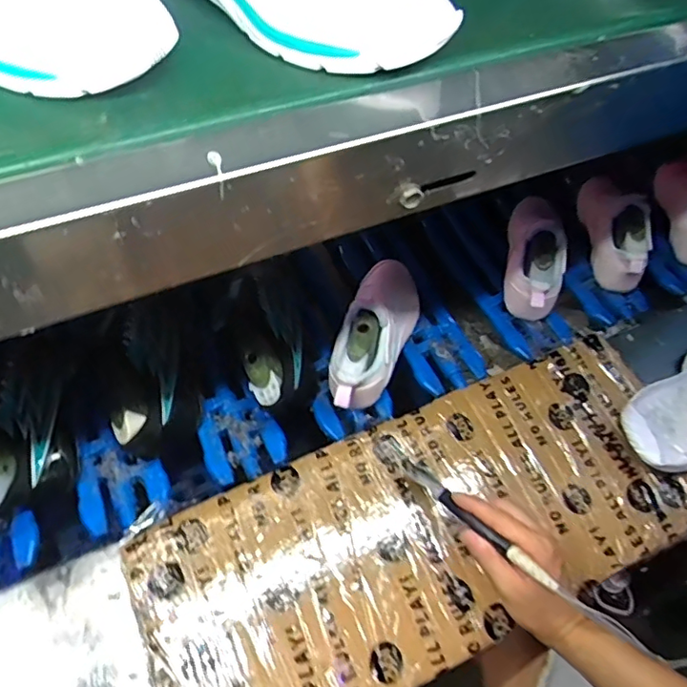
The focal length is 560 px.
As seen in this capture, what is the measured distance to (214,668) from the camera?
502 mm

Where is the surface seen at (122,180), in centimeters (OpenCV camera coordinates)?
(-11.6, -8.5, 29.2)

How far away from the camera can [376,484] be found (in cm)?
59.7

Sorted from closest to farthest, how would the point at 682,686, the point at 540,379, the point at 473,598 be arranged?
the point at 682,686 < the point at 473,598 < the point at 540,379

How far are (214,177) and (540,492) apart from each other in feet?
1.598

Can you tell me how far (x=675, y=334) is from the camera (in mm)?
747

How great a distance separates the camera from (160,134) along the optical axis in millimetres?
314

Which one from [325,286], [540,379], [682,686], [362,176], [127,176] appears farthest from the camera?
[325,286]

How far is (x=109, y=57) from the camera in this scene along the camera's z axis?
31.9 cm

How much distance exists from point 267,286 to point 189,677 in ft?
1.400

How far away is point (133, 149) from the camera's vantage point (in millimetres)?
306

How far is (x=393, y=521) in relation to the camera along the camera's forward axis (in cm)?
58.0

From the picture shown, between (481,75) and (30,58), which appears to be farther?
(481,75)

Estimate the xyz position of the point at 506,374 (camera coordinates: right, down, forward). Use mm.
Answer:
(197, 38, 674)

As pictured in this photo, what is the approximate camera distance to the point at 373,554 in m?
0.562

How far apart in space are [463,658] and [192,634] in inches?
10.01

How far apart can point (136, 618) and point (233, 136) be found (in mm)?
441

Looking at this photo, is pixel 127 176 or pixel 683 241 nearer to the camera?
pixel 127 176

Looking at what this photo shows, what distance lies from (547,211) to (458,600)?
59.7cm

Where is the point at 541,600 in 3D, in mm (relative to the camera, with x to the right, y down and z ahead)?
(176, 229, 495)

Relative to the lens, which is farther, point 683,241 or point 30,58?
point 683,241

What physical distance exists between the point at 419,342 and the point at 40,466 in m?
0.465

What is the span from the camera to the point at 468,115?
1.123ft
